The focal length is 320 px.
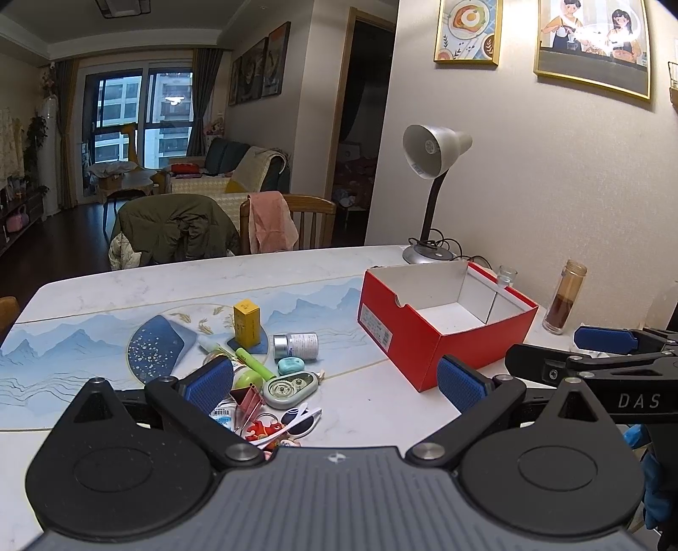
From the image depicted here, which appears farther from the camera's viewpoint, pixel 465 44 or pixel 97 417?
pixel 465 44

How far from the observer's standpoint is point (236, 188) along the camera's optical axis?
255.1 centimetres

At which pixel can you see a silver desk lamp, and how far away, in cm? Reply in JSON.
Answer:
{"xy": [428, 170], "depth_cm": 74.3}

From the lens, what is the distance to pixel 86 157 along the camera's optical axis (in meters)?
3.440

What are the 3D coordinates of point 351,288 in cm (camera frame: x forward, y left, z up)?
(74.4, -3.8, -1.3)

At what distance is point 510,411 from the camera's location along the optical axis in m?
0.076

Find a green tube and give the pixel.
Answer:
(254, 363)

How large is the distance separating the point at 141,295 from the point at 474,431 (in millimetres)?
698

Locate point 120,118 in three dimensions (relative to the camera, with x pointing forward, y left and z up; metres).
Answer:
(3.491, 3.254, 2.486)

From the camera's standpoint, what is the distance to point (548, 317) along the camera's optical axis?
0.668 metres

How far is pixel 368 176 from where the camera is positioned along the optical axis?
164.91 inches

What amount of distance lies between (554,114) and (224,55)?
4.805m

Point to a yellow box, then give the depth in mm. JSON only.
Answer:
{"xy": [246, 322], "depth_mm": 483}

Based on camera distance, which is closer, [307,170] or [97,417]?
[97,417]

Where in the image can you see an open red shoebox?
(440,352)

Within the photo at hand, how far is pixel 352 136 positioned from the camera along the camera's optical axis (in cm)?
533.4

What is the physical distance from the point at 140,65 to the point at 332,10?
3408 mm

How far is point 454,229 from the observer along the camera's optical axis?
112.6cm

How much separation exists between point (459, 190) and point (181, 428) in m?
1.185

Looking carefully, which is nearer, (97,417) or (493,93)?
(97,417)

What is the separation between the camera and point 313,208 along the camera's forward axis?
1.464 metres

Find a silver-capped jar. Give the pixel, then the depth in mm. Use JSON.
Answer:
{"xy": [296, 346], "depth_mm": 479}

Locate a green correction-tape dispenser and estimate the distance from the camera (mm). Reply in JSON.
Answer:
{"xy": [290, 388], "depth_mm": 424}
